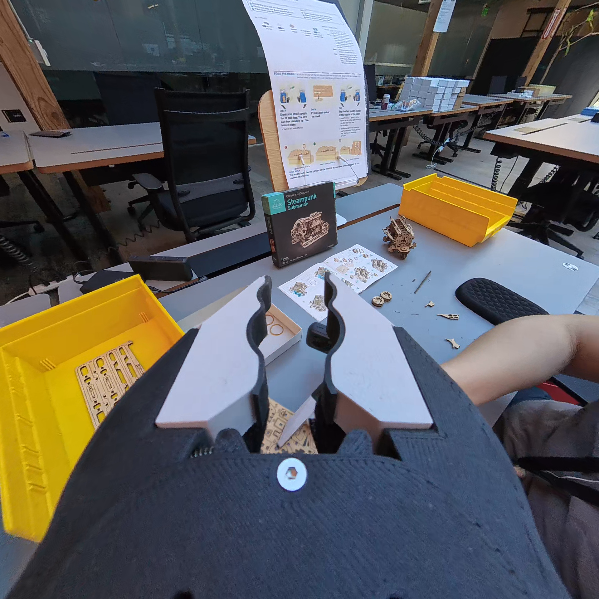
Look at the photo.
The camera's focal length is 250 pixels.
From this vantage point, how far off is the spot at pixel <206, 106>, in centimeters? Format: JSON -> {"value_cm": 109.8}
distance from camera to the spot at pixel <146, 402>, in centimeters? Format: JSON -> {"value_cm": 6.8}
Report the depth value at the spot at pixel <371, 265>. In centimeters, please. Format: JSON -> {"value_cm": 67.4}
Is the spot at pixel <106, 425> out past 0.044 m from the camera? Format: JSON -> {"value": true}
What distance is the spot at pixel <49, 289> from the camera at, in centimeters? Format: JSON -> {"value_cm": 151.6}
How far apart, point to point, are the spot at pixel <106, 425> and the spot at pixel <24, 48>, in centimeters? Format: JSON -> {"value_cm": 283.7}
